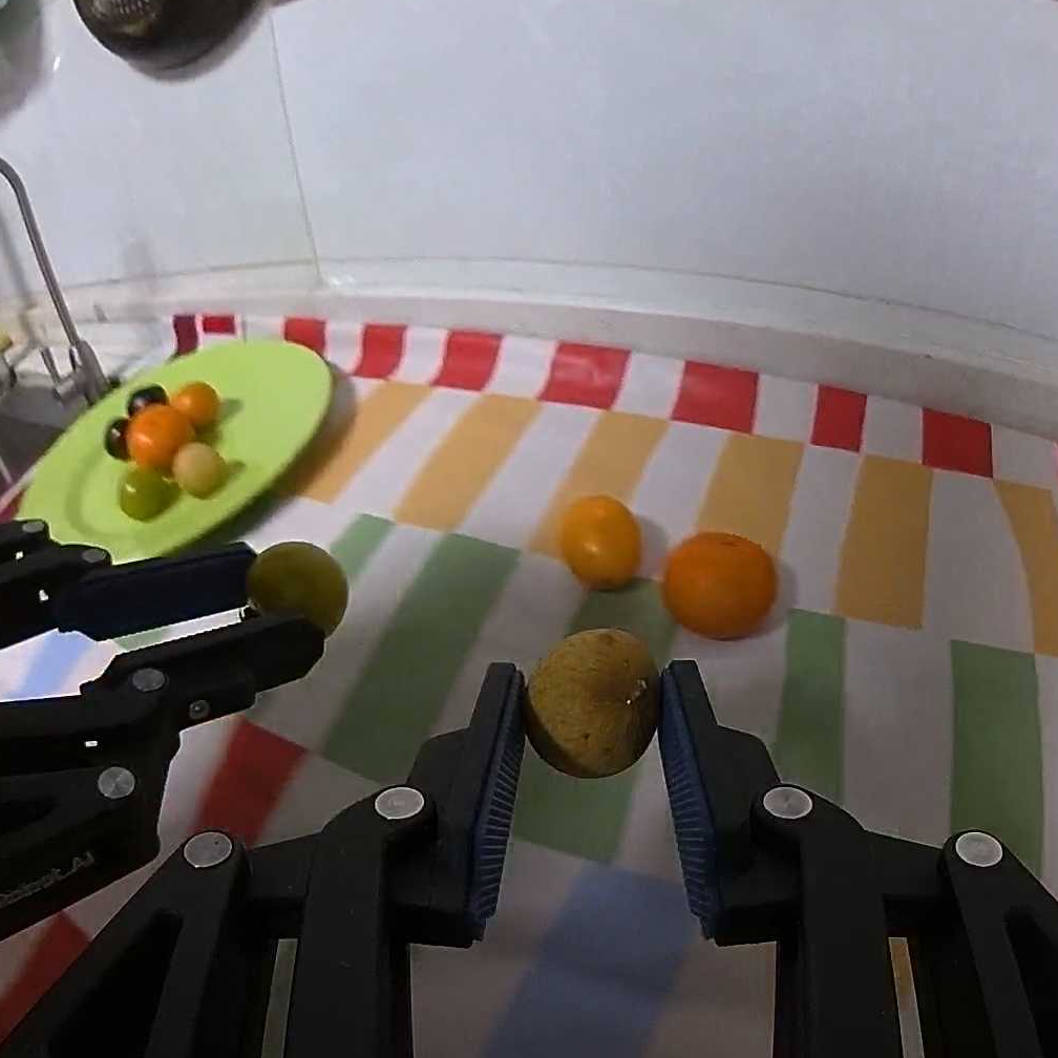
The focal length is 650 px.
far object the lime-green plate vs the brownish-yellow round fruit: The lime-green plate.
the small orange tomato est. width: 0.032 meters.
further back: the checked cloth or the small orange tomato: The small orange tomato.
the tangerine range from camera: 0.216 meters.
